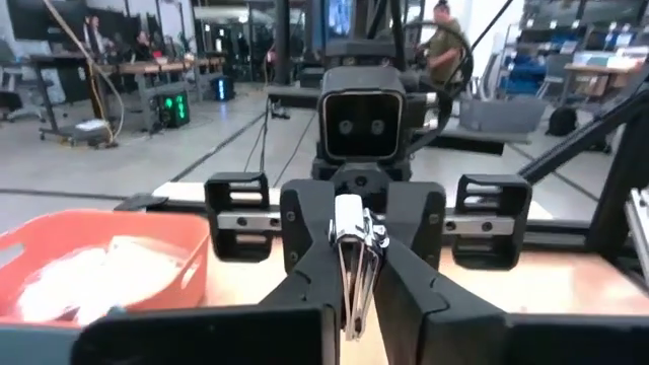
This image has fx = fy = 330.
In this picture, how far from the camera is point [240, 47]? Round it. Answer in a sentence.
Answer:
The depth is 5.3 meters.
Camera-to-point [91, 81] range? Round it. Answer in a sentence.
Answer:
Its depth is about 3.7 meters.
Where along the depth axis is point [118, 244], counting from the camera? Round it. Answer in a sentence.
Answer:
Point [118, 244] sits about 0.3 meters away.
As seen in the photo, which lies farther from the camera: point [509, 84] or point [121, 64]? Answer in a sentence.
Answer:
That would be point [509, 84].
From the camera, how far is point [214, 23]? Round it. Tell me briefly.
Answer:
Estimated at 5.1 meters.
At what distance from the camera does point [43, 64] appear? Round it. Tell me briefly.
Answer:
About 3.5 meters.
